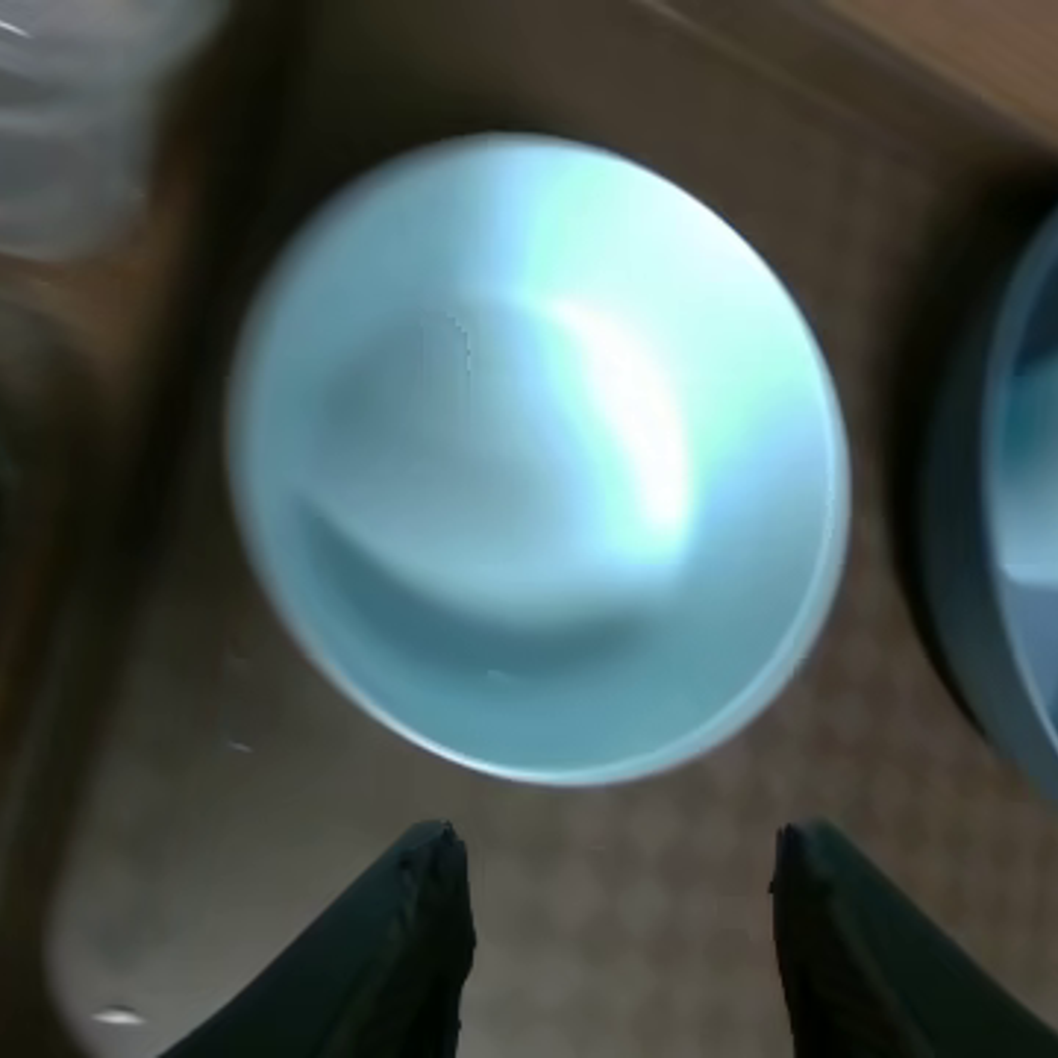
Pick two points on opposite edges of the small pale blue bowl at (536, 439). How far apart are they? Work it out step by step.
Actual size: about 12.4 cm
Edge pixels: (289, 247), (789, 675)
Apparent size = sqrt((789 - 289)^2 + (675 - 247)^2) = 658 px
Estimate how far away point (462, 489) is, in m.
0.214
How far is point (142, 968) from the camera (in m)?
0.179
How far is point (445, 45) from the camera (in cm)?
22.5
